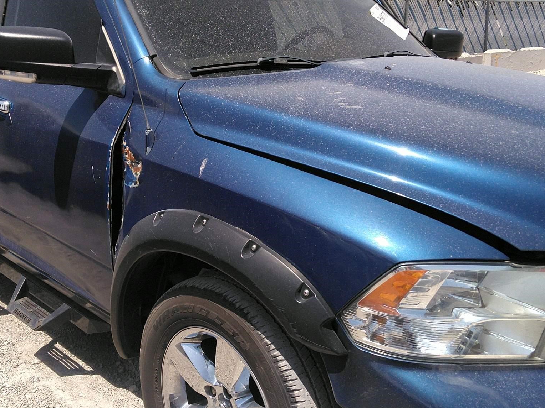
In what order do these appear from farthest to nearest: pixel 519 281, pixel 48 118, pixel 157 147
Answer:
pixel 48 118, pixel 157 147, pixel 519 281

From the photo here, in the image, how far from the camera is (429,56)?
3074mm

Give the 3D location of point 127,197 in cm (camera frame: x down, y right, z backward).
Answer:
(-2, -50, -220)

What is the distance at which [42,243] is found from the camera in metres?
2.75

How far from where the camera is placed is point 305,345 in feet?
5.37

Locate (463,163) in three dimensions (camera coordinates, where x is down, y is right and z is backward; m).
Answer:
(-0.10, 0.47, -1.64)

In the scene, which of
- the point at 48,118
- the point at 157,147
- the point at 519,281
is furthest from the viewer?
the point at 48,118

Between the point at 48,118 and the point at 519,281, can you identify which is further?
the point at 48,118

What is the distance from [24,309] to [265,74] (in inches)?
62.3

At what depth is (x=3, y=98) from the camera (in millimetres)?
2749

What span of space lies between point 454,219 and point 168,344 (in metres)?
1.04

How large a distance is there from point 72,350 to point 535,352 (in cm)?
245

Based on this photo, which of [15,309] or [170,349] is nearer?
[170,349]

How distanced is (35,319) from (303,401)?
162cm

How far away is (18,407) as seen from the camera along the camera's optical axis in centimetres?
283

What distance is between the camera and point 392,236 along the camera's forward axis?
154 cm

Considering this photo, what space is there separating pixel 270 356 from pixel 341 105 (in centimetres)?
77

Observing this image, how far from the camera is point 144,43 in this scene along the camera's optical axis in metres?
2.28

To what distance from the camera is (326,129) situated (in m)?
1.79

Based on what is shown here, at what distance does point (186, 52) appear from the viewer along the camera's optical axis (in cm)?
234

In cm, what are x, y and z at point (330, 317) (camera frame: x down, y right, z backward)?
(27, 14, -158)

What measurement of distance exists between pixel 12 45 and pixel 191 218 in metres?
0.89
